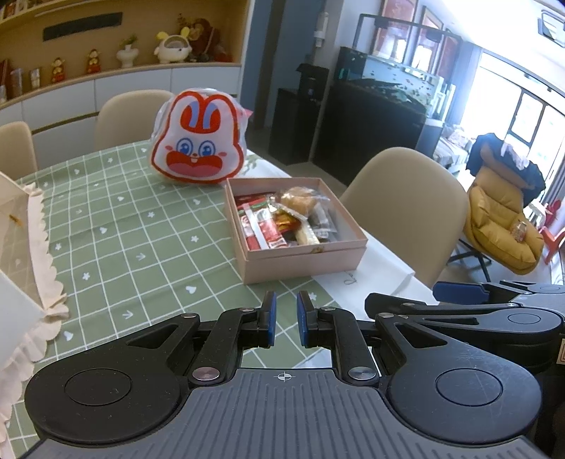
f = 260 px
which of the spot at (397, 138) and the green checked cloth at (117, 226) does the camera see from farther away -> The spot at (397, 138)
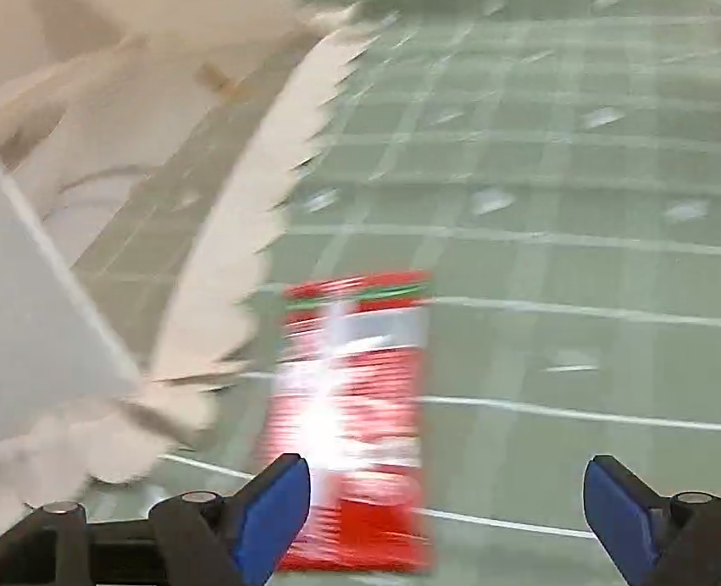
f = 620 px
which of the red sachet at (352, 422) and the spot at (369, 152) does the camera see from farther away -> The spot at (369, 152)
